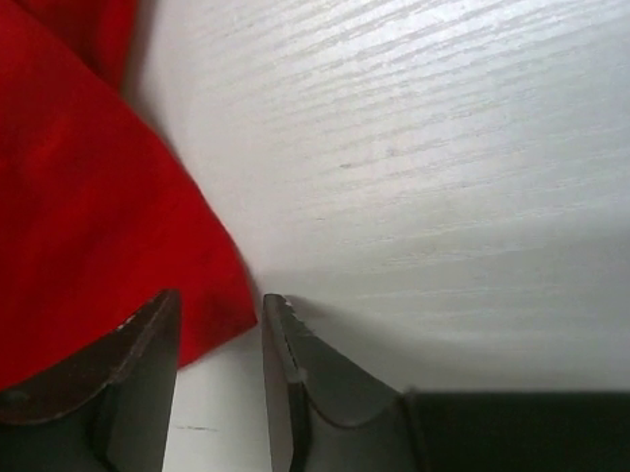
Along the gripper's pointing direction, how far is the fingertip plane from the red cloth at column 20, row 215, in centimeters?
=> around 2.8 cm
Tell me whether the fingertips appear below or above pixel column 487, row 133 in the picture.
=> below
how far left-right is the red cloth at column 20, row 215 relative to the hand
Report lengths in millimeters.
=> 62 mm to the left
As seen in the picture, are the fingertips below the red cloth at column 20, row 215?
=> yes
